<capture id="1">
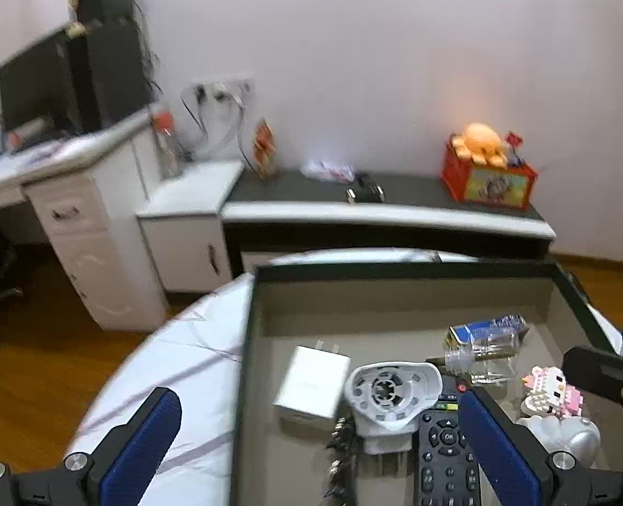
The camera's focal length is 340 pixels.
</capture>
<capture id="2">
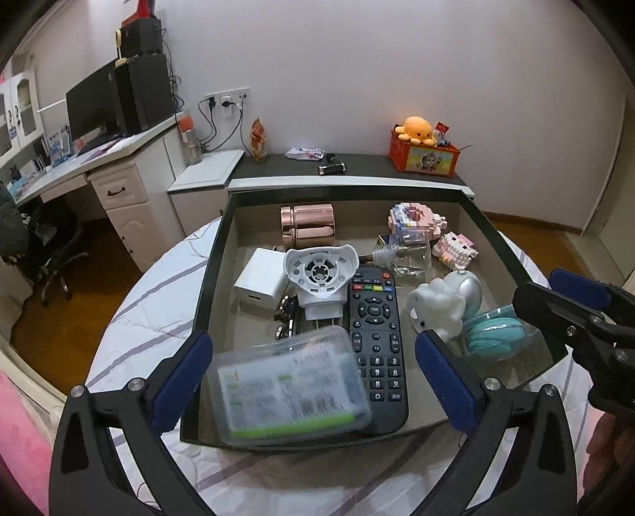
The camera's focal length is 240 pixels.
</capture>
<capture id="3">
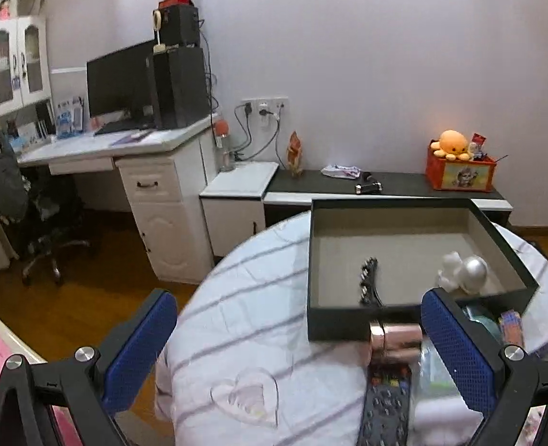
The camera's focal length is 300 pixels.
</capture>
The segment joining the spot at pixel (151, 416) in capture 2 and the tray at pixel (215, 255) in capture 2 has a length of 0.15 m.
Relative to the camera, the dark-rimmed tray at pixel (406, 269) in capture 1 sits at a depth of 0.26 m.
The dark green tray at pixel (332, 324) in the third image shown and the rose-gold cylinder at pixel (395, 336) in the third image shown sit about 0.07 m from each other.
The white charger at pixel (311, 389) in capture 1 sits 0.20 m from the camera.
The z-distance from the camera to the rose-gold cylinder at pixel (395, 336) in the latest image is 0.24 m.
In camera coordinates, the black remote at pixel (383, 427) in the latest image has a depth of 0.19 m.
